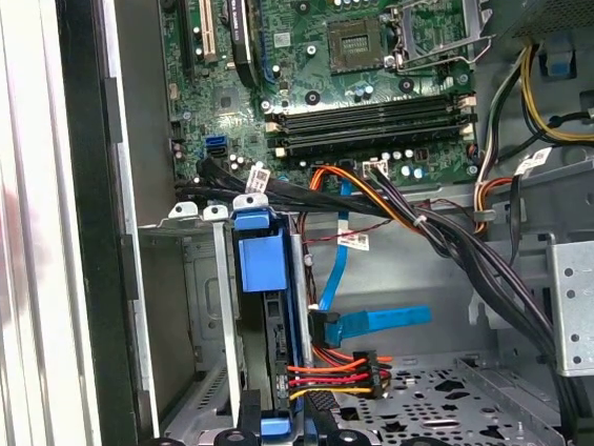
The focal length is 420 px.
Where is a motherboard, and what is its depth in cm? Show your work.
Pixel: (291, 82)
Edges: (168, 89), (472, 89)
Size in pixels = 472 - 168 = 304 px
Physical size ~ 24.5 cm
Depth = focal length * physical size / size in pixels = 420 * 24.5 / 304 = 33.8 cm
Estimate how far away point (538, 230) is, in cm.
25.4
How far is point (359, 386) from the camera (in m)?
0.210
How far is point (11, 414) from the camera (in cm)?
39.3
